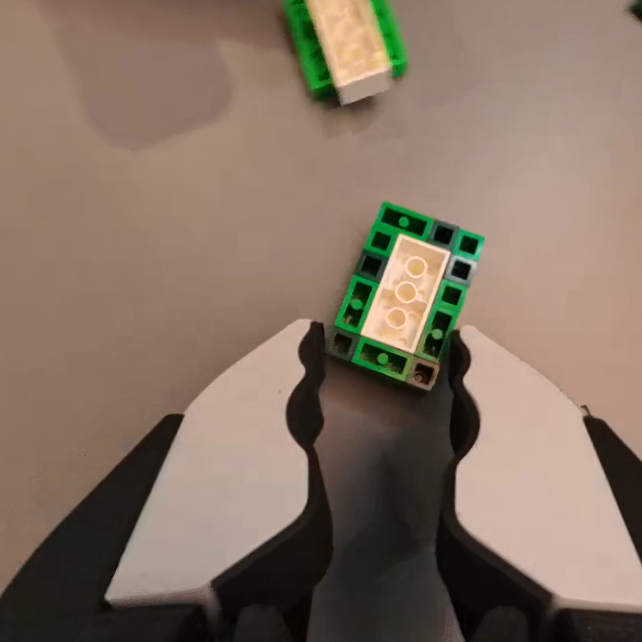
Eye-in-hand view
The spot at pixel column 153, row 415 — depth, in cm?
15.4cm

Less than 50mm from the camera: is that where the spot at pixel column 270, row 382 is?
no

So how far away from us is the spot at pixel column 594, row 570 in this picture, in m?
0.057m

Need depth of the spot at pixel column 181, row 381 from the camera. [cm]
15.4cm

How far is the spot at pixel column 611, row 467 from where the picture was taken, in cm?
7.3cm

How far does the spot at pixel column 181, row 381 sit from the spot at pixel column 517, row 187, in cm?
12.6cm

